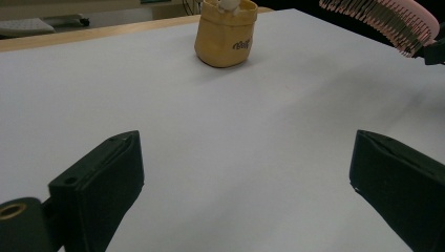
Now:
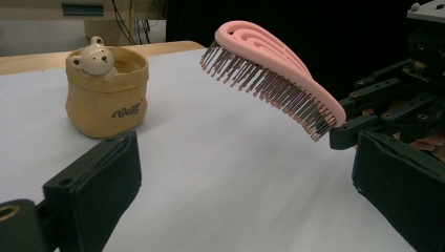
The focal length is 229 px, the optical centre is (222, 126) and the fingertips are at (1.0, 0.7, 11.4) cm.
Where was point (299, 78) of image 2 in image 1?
out of view
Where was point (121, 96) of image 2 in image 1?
[240, 30]
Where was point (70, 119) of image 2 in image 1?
[198, 54]
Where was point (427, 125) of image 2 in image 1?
out of view
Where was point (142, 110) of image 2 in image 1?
[249, 47]
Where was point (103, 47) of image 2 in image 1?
out of view
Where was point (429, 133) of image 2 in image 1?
out of view
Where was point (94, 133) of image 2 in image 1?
[218, 63]
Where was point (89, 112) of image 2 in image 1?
[217, 44]
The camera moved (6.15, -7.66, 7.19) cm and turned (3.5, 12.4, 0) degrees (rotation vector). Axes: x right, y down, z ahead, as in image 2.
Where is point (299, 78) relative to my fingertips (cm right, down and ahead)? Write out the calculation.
Same point in image 1: out of view, so can't triangulate
Estimated depth ~ 12.7 cm
Right of the camera = (x - centre x) * depth / focal length = (299 - 222) * 12.7 / 229 = 4.3 cm
Down from the camera = (y - centre y) * depth / focal length = (78 - 126) * 12.7 / 229 = -2.7 cm
Offset = (right, down, depth) - fingertips = (4.3, -2.7, 12.7) - (1.0, 0.7, 11.4) = (3.3, -3.4, 1.3) cm
Between the fingers? no
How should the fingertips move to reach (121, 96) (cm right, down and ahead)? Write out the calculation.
Same point in image 1: (240, 30)
Lens distortion: small
Without the rotation = (240, 30) rotated by (-3.5, -12.4, 0) degrees = (190, 46)
Parallax in x = 190 - 121 = 69 px
Pixels from centre = 190 - 222 = -32 px
Depth = (focal length * move right - pixels from centre * move ahead) / parallax = (229 * 6.15 - (-32) * 7.19) / 69 = (1408.35 - (-230.08)) / 69 = 1638.43 / 69 = 23.7 cm
Right of the camera = (x - centre x) * depth / focal length = (121 - 222) * 23.7 / 229 = -10.5 cm
Down from the camera = (y - centre y) * depth / focal length = (96 - 126) * 23.7 / 229 = -3.1 cm
Offset = (right, down, depth) - fingertips = (-10.5, -3.1, 23.7) - (1.0, 0.7, 11.4) = (-11.5, -3.8, 12.3) cm
Between the fingers? no
